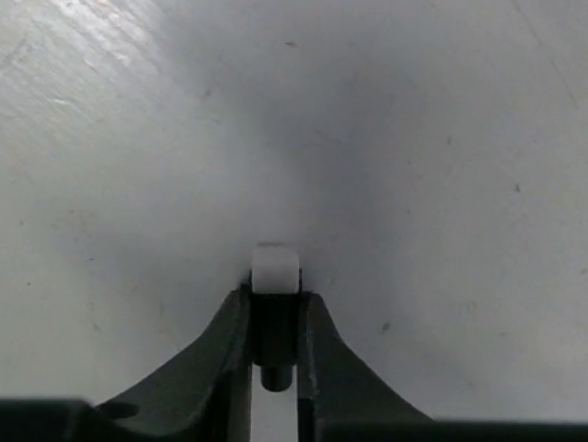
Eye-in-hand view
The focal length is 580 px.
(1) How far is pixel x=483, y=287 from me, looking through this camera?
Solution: 15.4 cm.
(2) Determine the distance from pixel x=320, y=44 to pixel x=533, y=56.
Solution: 4.7 cm.
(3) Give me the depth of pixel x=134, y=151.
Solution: 13.1 cm.
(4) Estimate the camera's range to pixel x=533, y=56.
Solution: 12.5 cm.
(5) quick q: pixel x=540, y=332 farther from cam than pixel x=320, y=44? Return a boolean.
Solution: True
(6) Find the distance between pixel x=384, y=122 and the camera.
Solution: 13.1 cm.
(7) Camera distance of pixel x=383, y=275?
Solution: 15.0 cm.
